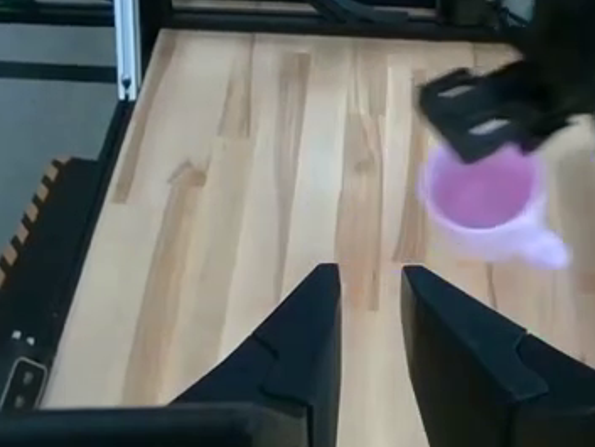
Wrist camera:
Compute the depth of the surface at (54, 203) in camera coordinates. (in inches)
60.0 inches

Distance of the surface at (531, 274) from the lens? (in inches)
19.3 inches

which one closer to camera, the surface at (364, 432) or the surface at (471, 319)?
the surface at (471, 319)

